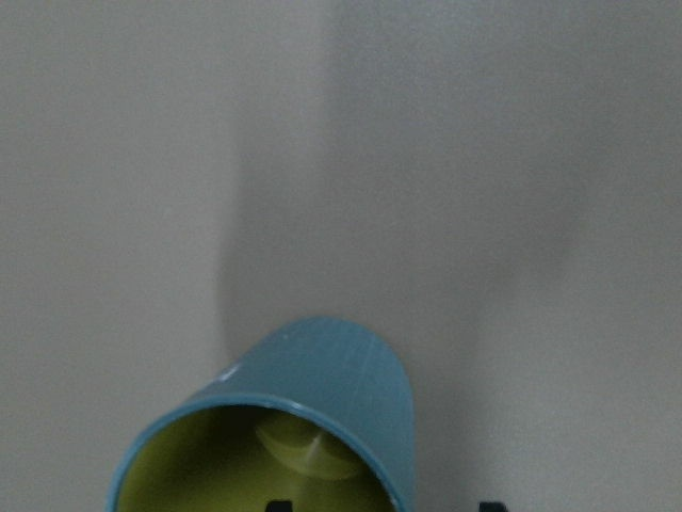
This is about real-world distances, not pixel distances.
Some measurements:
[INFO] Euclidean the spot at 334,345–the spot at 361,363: 12 mm
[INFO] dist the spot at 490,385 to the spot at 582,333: 42 mm
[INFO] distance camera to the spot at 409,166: 200 mm
